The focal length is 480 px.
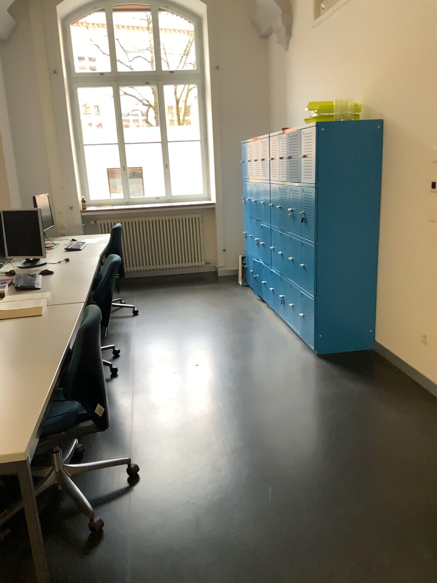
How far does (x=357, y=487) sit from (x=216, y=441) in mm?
786

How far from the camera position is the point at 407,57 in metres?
3.01

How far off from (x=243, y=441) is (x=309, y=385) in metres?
0.82

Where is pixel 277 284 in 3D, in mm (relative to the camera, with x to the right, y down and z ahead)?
(558, -4, 4496)

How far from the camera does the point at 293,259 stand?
4.05 meters

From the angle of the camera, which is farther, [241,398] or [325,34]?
[325,34]

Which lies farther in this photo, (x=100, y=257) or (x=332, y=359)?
(x=100, y=257)

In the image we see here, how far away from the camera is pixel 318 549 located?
1.91 meters

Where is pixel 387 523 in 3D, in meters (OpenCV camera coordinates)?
(0.71, 0.99, 2.02)

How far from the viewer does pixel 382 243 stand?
3.62m

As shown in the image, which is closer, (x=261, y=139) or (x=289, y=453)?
(x=289, y=453)

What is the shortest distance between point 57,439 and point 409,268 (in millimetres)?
2414

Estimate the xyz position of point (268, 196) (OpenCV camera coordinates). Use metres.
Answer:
(0.47, -0.82, 4.48)

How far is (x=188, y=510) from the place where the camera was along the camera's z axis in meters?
2.14

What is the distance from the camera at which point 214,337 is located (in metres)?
4.30

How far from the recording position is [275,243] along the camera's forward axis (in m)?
4.46

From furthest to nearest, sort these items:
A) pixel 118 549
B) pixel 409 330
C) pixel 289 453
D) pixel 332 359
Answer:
pixel 332 359 > pixel 409 330 > pixel 289 453 > pixel 118 549

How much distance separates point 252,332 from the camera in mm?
4367

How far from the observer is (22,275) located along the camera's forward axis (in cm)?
352

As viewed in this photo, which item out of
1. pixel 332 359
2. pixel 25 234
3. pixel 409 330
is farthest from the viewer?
pixel 25 234

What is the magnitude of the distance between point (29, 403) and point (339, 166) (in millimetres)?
2700

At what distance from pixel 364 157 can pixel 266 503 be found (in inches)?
98.3

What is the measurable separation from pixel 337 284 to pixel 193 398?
1.42 m
